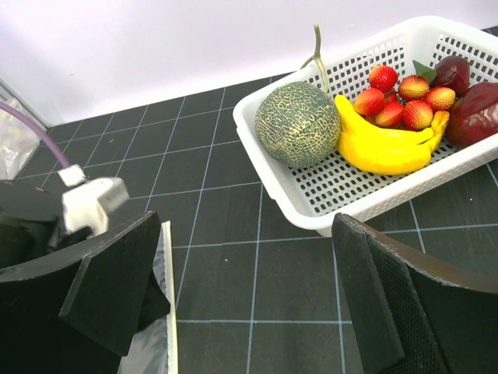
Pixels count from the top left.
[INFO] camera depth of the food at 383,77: 41 centimetres.
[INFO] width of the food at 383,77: 4 centimetres.
